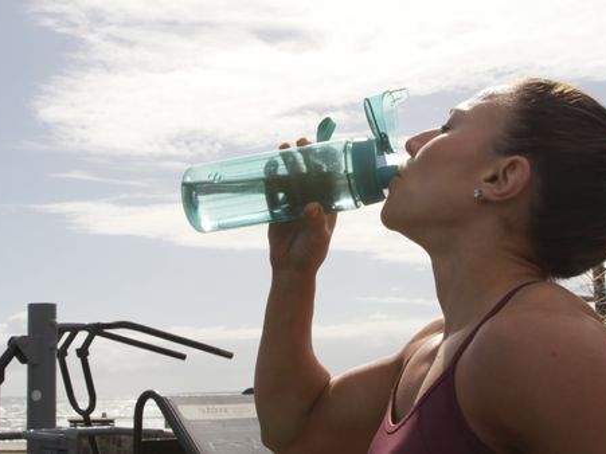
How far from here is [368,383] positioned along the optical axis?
73.2 inches

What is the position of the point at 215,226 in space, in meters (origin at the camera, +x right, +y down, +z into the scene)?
(-0.18, 0.00, 2.18)

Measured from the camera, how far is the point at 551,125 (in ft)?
4.92

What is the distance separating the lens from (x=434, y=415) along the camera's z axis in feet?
4.26

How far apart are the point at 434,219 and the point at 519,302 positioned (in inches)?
9.6

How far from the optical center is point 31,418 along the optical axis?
440cm

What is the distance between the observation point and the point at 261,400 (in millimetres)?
1914

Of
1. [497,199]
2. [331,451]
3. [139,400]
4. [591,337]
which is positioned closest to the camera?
[591,337]

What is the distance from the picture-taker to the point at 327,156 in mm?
1955

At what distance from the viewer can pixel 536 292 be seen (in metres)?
1.34

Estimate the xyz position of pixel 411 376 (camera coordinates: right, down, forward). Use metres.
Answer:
(0.17, 0.23, 1.62)

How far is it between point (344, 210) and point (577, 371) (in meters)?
0.81

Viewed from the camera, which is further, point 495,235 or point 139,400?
point 139,400

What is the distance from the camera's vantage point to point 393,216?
1.60 metres

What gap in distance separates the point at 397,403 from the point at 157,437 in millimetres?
2478

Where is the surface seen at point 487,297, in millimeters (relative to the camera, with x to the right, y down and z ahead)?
(253, 97, 1465)

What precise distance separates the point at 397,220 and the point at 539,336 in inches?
16.5

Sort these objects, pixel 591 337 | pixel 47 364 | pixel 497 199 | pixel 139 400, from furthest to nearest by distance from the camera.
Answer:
pixel 47 364, pixel 139 400, pixel 497 199, pixel 591 337

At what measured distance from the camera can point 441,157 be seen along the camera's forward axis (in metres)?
1.54

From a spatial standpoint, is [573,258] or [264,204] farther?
[264,204]

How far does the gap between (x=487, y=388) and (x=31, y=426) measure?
3481 mm

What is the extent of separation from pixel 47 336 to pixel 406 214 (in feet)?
10.3

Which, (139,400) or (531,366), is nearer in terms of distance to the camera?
(531,366)
